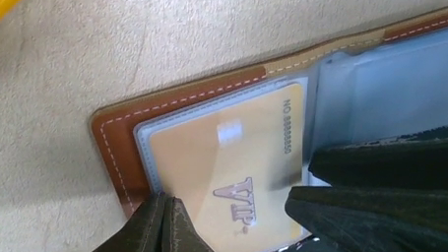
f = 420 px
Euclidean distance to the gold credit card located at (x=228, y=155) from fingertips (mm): 28
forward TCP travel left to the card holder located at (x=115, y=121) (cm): 0.9
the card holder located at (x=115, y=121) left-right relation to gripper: left
